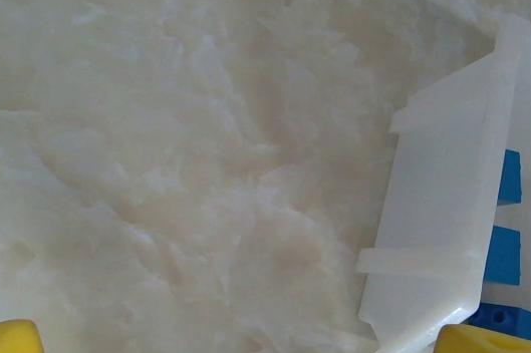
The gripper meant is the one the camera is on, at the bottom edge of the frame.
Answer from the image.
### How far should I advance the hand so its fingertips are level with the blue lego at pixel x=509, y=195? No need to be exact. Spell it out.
Fourteen centimetres.

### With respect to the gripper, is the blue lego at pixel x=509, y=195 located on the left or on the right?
Right.

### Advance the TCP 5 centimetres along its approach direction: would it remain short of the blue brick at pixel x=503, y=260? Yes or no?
Yes.

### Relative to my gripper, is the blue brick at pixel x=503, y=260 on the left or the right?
Right.

